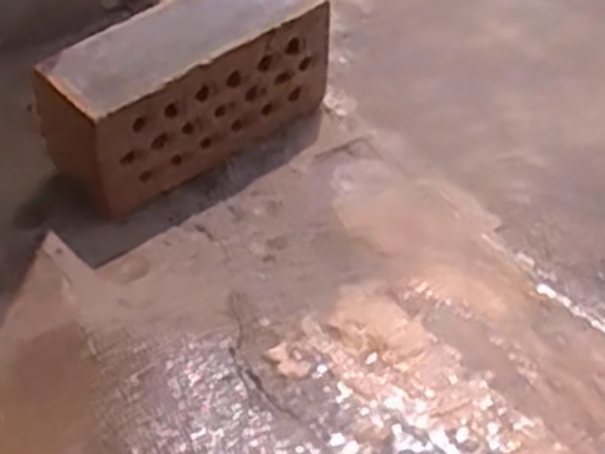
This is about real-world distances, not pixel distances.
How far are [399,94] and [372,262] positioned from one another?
0.206 metres

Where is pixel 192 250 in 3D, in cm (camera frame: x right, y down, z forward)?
(-8.4, 1.8, 71.5)

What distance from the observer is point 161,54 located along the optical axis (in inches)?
27.84

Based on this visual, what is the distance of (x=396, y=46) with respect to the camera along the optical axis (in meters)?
0.910

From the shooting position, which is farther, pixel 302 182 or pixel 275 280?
pixel 302 182

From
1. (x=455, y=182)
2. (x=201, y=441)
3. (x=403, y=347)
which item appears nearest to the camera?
(x=201, y=441)

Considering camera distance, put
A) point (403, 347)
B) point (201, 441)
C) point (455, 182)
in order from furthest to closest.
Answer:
point (455, 182), point (403, 347), point (201, 441)

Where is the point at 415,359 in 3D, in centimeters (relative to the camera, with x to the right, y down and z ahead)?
(7.7, 9.1, 65.1)

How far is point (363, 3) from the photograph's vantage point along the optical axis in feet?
3.150

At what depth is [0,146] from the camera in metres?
0.770

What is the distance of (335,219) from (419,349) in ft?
0.436

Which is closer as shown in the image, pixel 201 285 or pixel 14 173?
pixel 201 285

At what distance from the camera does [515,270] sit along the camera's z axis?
2.319 feet

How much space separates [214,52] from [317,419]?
28.4cm

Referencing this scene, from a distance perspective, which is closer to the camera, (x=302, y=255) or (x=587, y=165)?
(x=302, y=255)

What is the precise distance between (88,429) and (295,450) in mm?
135

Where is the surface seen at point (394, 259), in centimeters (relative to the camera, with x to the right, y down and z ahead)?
(6.7, 2.5, 70.5)

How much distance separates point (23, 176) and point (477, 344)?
1.251 feet

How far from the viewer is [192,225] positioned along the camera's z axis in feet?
2.408

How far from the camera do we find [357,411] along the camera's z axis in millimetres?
617

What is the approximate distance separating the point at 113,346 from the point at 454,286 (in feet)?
0.810

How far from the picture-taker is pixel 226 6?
73.9 centimetres

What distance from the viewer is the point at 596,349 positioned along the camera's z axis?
66.1 cm
